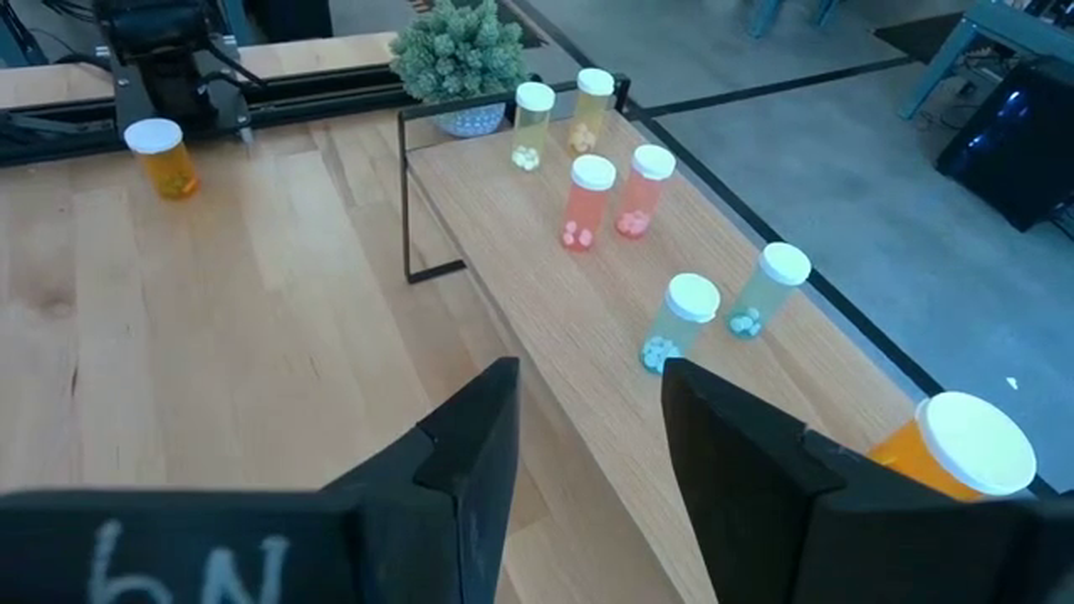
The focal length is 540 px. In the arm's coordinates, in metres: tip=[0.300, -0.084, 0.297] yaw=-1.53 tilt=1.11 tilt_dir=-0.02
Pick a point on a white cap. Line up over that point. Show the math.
White cap: at (979, 445)
Going straight down, the gripper lands: below the picture
Offset right in the picture ≈ 0.196 m
Offset up in the picture ≈ 0.049 m
Picture right, in the arm's axes = (cos(yaw), sin(yaw)) = (cos(-1.53), sin(-1.53)) = (0.041, -0.999)
Picture up, in the arm's axes = (-sin(yaw), cos(yaw)) = (0.999, 0.041)
Move = offset right × picture right + offset up × picture up = 0.196 × (0.041, -0.999) + 0.049 × (0.999, 0.041) = (0.057, -0.194) m
Goal = tip + move = (0.300, -0.084) + (0.057, -0.194) = (0.357, -0.278) m
Distance to move = √(0.057² + (-0.194)²) = 0.202 m
Lined up before the move (within 0.02 m)? 0.202 ≥ 0.02, so no
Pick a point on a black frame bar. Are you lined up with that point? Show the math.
Black frame bar: at (433, 274)
Going straight down, the gripper lands: below the picture
Offset right in the picture ≈ -0.076 m
Offset up in the picture ≈ 0.311 m
Picture right, in the arm's axes = (cos(yaw), sin(yaw)) = (cos(-1.53), sin(-1.53)) = (0.041, -0.999)
Picture up, in the arm's axes = (-sin(yaw), cos(yaw)) = (0.999, 0.041)
Move = offset right × picture right + offset up × picture up = -0.076 × (0.041, -0.999) + 0.311 × (0.999, 0.041) = (0.308, 0.089) m
Goal = tip + move = (0.300, -0.084) + (0.308, 0.089) = (0.608, 0.005) m
Distance to move = √(0.308² + 0.089²) = 0.321 m
Lined up (within 0.02 m)? 0.321 ≥ 0.02, so no
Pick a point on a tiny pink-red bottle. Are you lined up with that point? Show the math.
Tiny pink-red bottle: at (655, 160)
Going straight down, the gripper lands: below the picture
Offset right in the picture ≈ 0.077 m
Offset up in the picture ≈ 0.235 m
Picture right, in the arm's axes = (cos(yaw), sin(yaw)) = (cos(-1.53), sin(-1.53)) = (0.041, -0.999)
Picture up, in the arm's axes = (-sin(yaw), cos(yaw)) = (0.999, 0.041)
Move = offset right × picture right + offset up × picture up = 0.077 × (0.041, -0.999) + 0.235 × (0.999, 0.041) = (0.238, -0.067) m
Goal = tip + move = (0.300, -0.084) + (0.238, -0.067) = (0.538, -0.151) m
Distance to move = √(0.238² + (-0.067)²) = 0.247 m
Lined up (within 0.02 m)? 0.247 ≥ 0.02, so no
